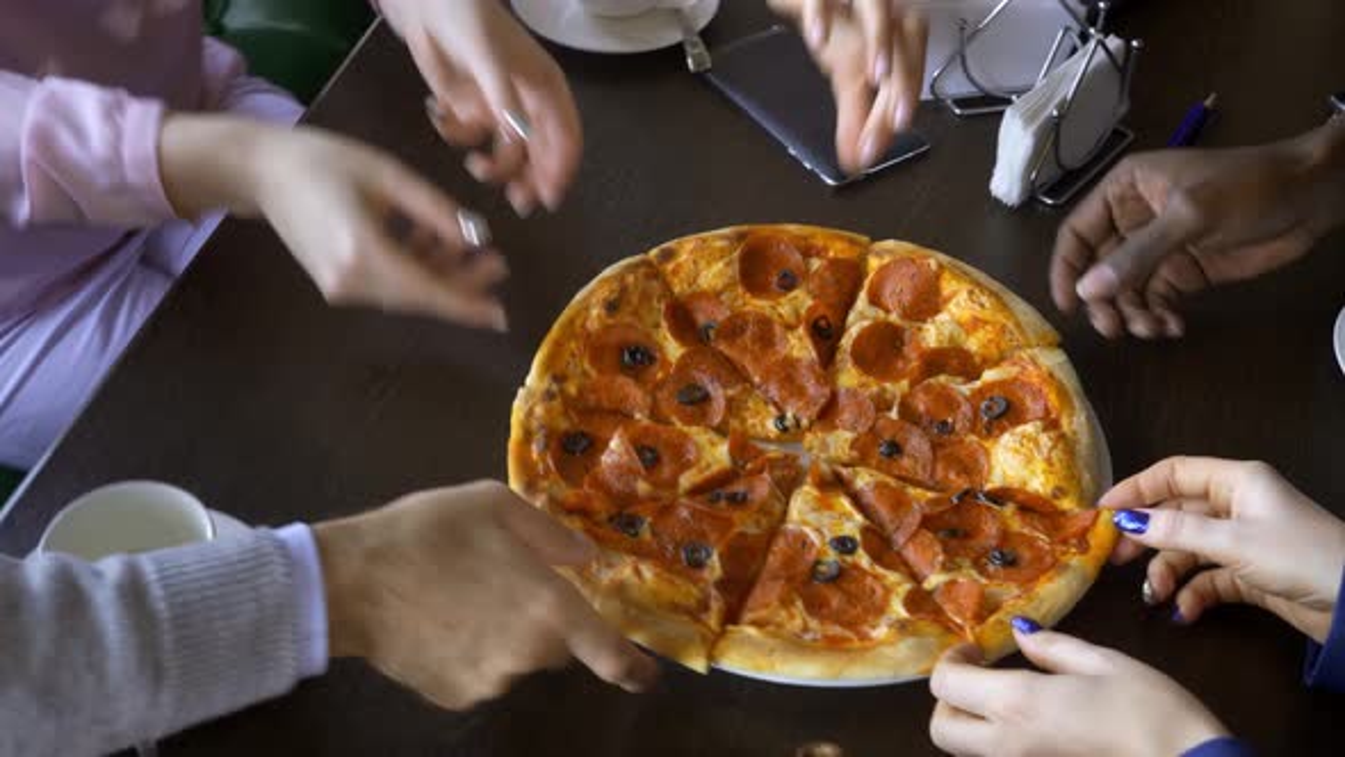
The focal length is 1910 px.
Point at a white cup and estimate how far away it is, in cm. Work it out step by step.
Location: (128, 521)
Endpoints: (42, 536), (208, 511)
Size in the image = √((208 - 42)² + (536 - 511)²) = 168 px
Physical size ≈ 8.1 cm
Depth = focal length × physical size / size in the image = 1910 × 8.1 / 168 = 92.1 cm
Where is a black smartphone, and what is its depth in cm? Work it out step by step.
Location: (794, 101)
Endpoints: (723, 46), (881, 169)
Size in the image = √((881 - 723)² + (169 - 46)²) = 200 px
Physical size ≈ 12.8 cm
Depth = focal length × physical size / size in the image = 1910 × 12.8 / 200 = 122.2 cm
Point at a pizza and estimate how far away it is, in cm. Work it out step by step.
Location: (814, 454)
Endpoints: (518, 400), (1106, 518)
Size in the image = √((1106 - 518)² + (518 - 400)²) = 600 px
Physical size ≈ 33.2 cm
Depth = focal length × physical size / size in the image = 1910 × 33.2 / 600 = 105.7 cm
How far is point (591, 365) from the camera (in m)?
1.082
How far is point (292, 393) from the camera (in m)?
1.063
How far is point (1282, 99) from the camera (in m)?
1.230
